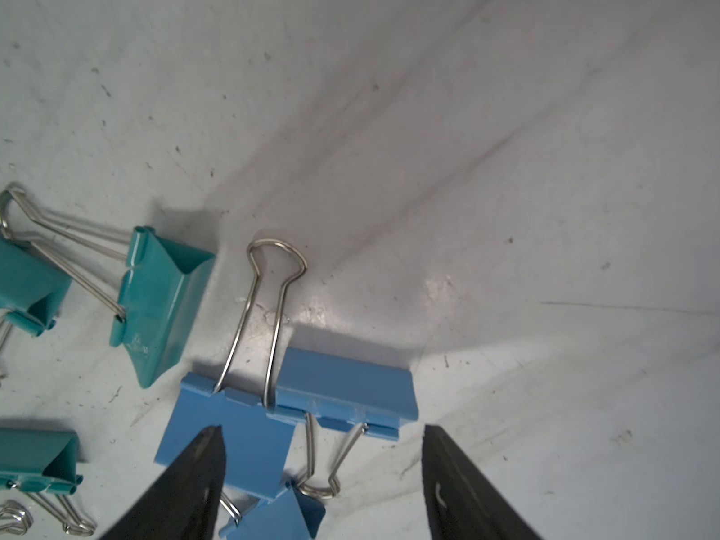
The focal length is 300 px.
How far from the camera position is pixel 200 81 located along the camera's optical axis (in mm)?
84

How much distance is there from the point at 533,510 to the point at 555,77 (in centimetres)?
16.6

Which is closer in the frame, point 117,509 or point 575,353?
point 575,353

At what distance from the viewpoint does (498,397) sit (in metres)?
0.127

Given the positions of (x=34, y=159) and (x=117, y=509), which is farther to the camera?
(x=117, y=509)

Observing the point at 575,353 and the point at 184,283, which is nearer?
the point at 184,283

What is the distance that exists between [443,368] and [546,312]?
0.040m

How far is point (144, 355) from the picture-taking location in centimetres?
10.0

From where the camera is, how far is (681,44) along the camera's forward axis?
0.087 metres

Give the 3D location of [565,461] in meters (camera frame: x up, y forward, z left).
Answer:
(-0.075, 0.139, -0.085)

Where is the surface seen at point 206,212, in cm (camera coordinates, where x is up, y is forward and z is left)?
(1.8, 9.8, 5.3)

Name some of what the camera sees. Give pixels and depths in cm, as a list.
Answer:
- light-blue clip (345, 388): 10.8 cm

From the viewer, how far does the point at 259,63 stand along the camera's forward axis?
84 millimetres

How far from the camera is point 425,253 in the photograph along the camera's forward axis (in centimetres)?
10.5

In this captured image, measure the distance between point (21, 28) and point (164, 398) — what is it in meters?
0.131

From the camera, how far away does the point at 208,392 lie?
0.116 meters

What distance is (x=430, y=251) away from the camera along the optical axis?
105mm

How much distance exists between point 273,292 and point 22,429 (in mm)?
159
